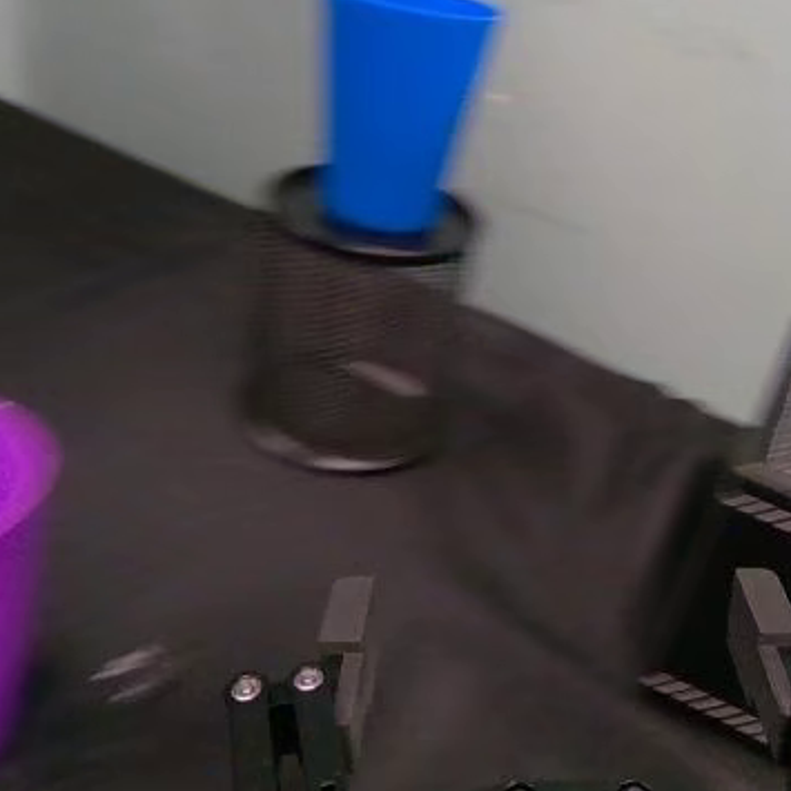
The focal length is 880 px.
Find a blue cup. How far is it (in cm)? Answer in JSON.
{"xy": [406, 43], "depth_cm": 28.1}
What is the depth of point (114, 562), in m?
0.279
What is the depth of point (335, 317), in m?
0.312
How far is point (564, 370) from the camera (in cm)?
44.6
